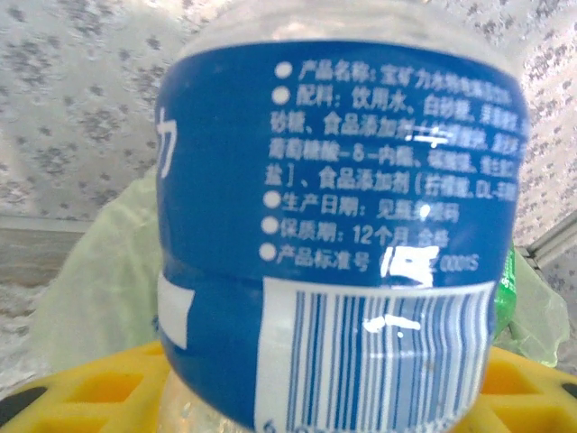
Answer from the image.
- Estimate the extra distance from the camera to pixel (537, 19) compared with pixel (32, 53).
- 5.4 centimetres
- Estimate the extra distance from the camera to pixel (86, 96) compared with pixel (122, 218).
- 20.1 centimetres
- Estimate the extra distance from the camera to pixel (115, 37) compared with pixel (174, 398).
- 27.9 centimetres
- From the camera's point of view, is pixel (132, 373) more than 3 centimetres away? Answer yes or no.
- yes
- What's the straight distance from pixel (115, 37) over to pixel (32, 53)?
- 8.3 centimetres
